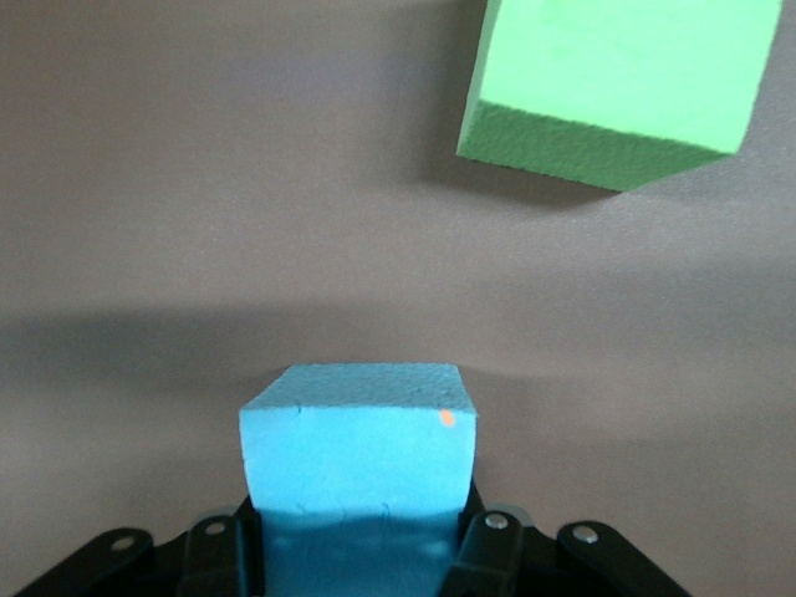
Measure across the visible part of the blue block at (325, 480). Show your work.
True size: about 5.4 cm
Edge pixels: (248, 480), (469, 480)
Size in the image = 469 - 248 = 221 px
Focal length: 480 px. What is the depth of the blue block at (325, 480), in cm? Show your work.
Distance from the camera = focal length * true size / size in the image = 480 * 5.4 / 221 = 11.7 cm
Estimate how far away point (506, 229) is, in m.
0.167
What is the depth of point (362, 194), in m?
0.168
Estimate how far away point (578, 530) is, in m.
0.108
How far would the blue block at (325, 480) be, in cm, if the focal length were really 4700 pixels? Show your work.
Distance from the camera = focal length * true size / size in the image = 4700 * 5.4 / 221 = 114.8 cm
